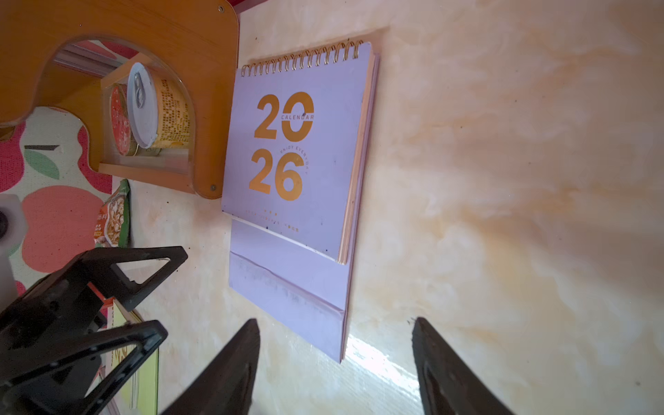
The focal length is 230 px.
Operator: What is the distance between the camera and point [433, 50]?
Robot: 0.139m, roughly.
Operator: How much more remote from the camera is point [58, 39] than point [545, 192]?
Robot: Looks like 0.037m.
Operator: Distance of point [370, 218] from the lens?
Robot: Around 0.163m.
